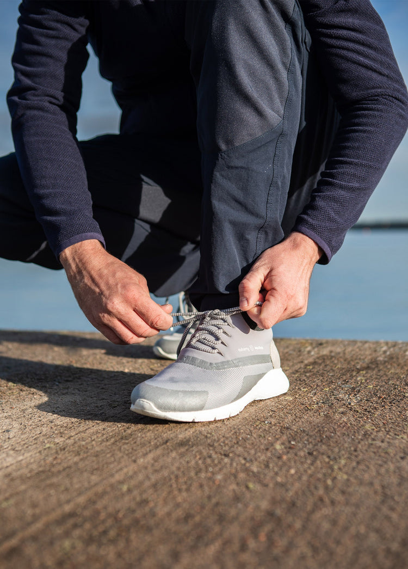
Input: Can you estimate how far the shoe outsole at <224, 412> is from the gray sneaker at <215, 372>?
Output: That's roughly 2.3 in.
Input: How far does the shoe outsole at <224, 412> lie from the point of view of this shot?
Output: It's about 35.5 in away.
